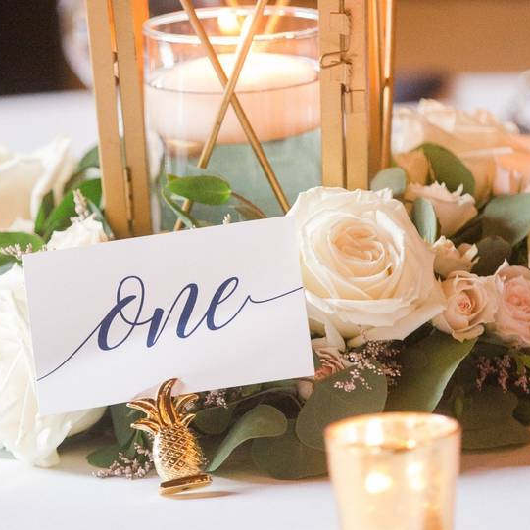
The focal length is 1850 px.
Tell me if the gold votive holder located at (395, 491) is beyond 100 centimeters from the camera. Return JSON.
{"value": false}
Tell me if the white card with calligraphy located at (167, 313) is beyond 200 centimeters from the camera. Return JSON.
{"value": false}
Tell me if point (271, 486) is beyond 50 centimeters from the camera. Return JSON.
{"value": true}
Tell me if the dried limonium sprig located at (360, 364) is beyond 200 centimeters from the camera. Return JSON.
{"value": false}
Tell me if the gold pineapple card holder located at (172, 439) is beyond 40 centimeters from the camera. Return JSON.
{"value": true}
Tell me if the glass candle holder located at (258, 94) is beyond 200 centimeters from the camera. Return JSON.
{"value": false}
